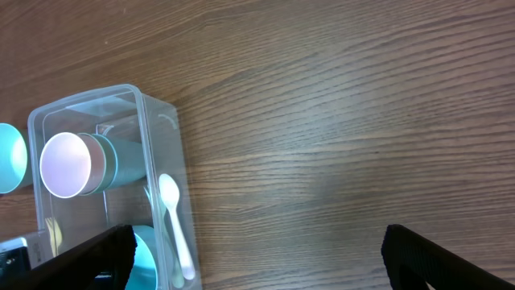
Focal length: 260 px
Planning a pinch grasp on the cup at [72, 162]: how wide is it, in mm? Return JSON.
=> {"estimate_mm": 79}
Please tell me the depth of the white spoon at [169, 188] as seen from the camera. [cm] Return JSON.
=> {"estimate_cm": 38.6}
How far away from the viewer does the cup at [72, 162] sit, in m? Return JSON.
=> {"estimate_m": 0.296}
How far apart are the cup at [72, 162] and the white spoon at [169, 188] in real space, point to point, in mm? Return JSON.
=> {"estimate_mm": 130}
